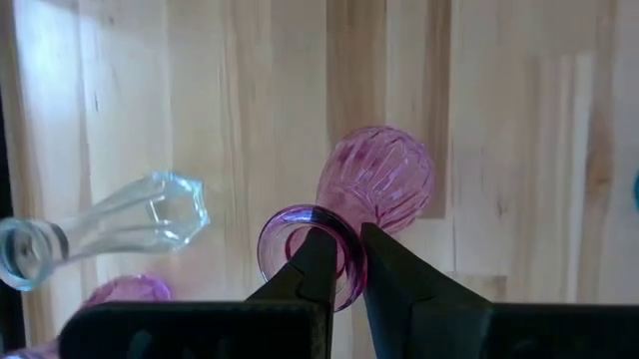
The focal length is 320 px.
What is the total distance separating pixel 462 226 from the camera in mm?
233

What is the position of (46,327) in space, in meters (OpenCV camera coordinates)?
(-0.278, 0.147, 0.324)

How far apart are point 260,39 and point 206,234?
16.7cm

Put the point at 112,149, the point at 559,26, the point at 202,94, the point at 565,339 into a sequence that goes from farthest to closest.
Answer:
the point at 112,149
the point at 202,94
the point at 559,26
the point at 565,339

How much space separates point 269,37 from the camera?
0.25m

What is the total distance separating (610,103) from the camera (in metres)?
0.21

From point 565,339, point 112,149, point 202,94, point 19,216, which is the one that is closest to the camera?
point 565,339

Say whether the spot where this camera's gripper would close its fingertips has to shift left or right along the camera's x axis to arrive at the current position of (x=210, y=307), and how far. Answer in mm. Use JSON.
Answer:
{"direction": "left", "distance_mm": 22}

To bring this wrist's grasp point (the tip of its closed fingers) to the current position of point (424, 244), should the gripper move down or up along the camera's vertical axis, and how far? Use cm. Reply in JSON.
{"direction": "down", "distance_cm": 2.7}

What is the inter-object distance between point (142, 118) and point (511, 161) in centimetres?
29.6

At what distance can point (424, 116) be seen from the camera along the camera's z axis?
231 mm

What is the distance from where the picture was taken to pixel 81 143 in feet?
0.97

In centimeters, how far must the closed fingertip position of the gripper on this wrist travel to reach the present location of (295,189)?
15.1

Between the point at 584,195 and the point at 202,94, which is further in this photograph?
the point at 202,94

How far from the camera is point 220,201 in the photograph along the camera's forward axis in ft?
0.89

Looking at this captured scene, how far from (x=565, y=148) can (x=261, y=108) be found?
0.22 meters

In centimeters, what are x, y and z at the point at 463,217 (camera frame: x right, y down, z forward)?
(10.2, 2.6, 23.2)

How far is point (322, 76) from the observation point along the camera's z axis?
244 mm

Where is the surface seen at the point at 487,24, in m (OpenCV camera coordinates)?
(0.113, -0.107, 0.217)

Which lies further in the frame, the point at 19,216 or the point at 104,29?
the point at 19,216

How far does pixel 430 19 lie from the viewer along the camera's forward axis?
0.736ft

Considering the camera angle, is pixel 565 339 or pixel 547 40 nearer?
pixel 565 339

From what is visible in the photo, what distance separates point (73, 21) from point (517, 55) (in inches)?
14.31

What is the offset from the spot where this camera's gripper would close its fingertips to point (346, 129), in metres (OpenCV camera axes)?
(0.009, -0.059, 0.134)

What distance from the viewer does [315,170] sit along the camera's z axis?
0.826 ft

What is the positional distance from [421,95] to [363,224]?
15.7 cm

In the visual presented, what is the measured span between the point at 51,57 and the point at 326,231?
13.42 inches
